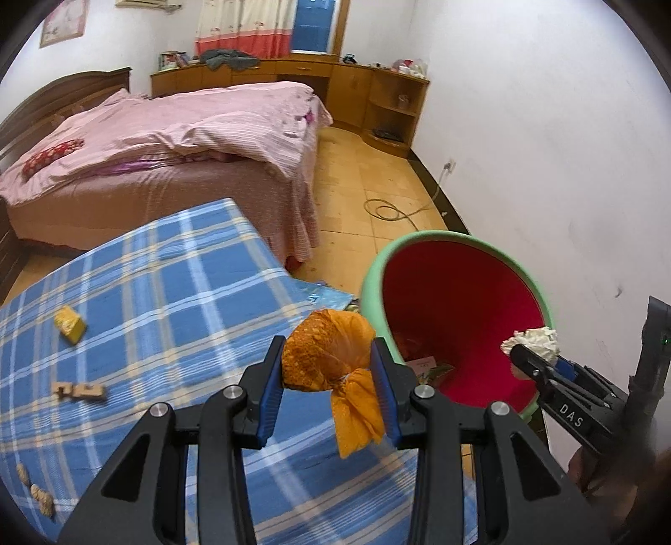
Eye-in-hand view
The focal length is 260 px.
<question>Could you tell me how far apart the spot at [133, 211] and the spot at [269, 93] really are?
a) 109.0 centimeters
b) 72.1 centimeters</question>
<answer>a)</answer>
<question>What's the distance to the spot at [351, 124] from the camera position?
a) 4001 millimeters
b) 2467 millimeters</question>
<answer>b)</answer>
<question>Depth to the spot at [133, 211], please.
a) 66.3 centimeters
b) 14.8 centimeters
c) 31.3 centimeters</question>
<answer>a)</answer>
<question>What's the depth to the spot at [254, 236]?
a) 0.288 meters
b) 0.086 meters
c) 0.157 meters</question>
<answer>a)</answer>
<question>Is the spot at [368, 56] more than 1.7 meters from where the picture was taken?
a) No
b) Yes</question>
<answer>b)</answer>
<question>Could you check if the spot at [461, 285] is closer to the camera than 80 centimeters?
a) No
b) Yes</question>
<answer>b)</answer>
